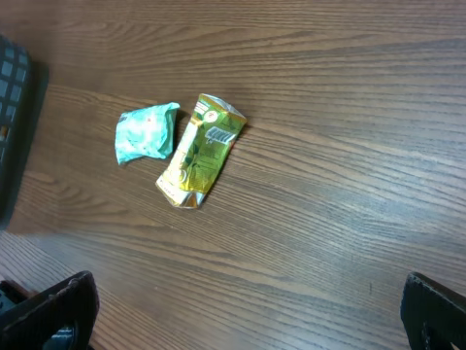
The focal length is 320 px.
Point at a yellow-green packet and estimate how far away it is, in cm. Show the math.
Position in the image: (216, 122)
Edge pixels: (174, 205), (225, 103)
Size in the image = sqrt((225 - 174)^2 + (205 - 103)^2) = 114 px
Actual size: about 13.4 cm
Depth = focal length * actual size / size in the image = 320 * 13.4 / 114 = 37.6 cm
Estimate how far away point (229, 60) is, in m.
0.426
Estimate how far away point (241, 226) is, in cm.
38.2
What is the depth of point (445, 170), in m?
0.299
